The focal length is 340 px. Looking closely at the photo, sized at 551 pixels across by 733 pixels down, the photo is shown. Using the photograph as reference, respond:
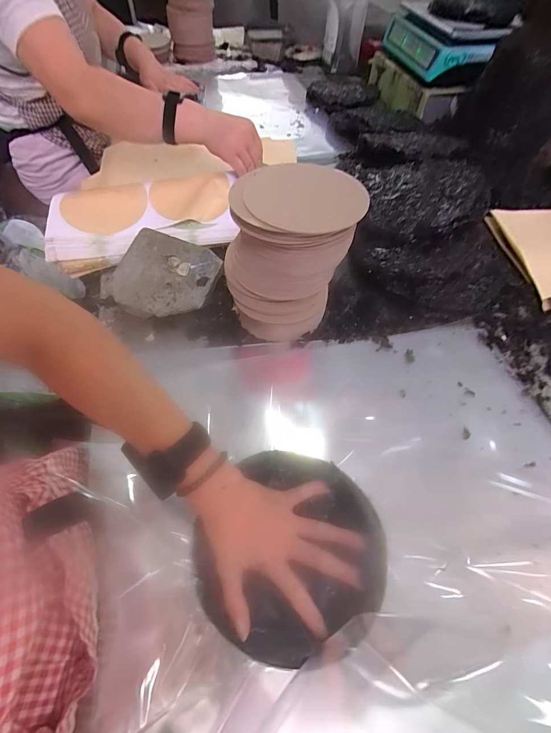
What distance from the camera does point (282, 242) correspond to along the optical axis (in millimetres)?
371

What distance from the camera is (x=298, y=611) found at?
292 millimetres

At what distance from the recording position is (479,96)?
31.38 inches

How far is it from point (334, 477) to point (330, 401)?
0.448 feet

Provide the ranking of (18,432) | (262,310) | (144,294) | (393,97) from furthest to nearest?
(393,97) → (18,432) → (144,294) → (262,310)

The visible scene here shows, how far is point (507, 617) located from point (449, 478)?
0.136 m

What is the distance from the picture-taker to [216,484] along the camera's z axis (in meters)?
0.296

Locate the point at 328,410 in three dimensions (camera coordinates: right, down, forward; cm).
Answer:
(7.1, 6.2, 46.1)

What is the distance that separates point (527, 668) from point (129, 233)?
75.1 centimetres

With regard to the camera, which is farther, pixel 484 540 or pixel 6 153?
pixel 6 153

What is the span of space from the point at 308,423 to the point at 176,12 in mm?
1227

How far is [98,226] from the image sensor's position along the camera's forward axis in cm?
59.0

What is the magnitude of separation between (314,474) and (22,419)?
21.58 inches

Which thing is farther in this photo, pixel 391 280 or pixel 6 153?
pixel 6 153

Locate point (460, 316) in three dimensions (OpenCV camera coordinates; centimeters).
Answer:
(28.8, -7.6, 54.8)

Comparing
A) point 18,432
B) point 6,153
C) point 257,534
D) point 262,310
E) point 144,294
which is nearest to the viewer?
point 257,534

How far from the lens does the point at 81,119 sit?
61.0cm

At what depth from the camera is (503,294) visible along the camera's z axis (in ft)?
1.930

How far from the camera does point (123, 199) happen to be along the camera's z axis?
1.933 ft

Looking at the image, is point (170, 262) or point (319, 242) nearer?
point (319, 242)

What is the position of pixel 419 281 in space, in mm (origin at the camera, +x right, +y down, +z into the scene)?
(216, -127, 527)

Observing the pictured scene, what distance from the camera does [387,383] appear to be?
1.588 ft

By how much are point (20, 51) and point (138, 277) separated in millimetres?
451
